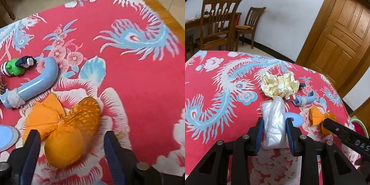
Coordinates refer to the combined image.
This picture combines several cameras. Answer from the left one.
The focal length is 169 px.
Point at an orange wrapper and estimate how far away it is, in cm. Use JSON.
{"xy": [66, 129], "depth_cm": 12.2}
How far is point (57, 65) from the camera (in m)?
0.183
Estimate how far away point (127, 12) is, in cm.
21.3
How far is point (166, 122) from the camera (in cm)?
12.4
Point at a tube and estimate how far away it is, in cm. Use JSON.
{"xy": [35, 85], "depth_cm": 16.9}
